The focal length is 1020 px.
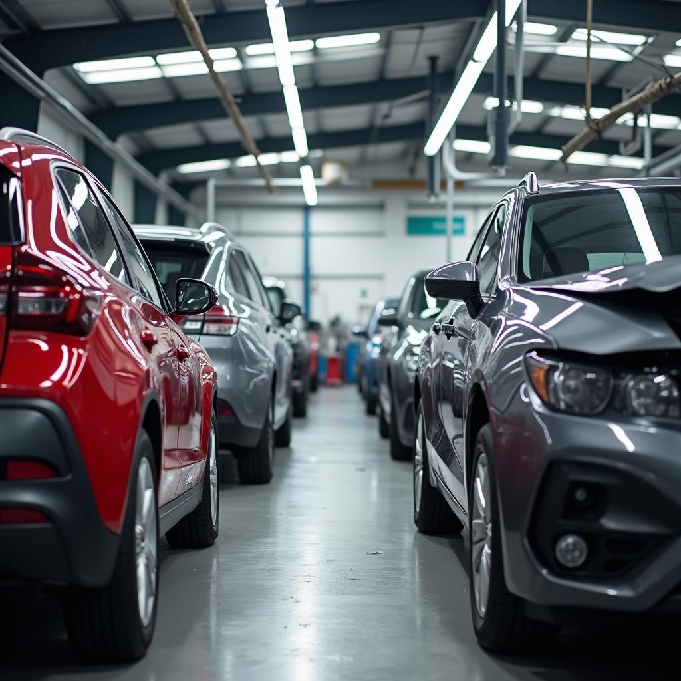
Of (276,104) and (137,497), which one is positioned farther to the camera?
(276,104)

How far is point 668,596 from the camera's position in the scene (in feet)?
8.32

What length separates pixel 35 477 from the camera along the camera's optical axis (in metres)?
2.55

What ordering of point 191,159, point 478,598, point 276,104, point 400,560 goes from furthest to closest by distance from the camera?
point 191,159
point 276,104
point 400,560
point 478,598

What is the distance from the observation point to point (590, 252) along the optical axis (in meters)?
3.88

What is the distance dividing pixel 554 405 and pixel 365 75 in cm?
1718

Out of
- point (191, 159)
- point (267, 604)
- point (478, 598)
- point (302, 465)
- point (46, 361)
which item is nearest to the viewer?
point (46, 361)

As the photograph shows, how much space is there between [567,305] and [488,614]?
984 millimetres

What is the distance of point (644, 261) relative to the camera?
12.3 ft

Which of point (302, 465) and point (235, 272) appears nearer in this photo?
point (235, 272)

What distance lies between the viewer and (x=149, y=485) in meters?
3.18

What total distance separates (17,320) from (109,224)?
1.00m

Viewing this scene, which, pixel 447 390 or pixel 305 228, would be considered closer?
pixel 447 390

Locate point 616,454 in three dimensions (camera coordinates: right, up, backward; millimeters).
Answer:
(689, -285, -2545)

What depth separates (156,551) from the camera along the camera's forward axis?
10.9 ft

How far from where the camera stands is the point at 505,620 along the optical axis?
10.2 feet

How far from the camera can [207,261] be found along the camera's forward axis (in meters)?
6.57

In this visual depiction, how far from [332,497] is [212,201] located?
17.4m

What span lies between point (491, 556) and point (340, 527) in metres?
2.83

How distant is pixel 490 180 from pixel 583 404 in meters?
25.9

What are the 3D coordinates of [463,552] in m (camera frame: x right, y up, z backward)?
(0.60, -1.04, -4.98)

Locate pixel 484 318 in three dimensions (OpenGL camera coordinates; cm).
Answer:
(51, 8, -364)

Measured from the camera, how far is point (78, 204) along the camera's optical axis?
3172 millimetres
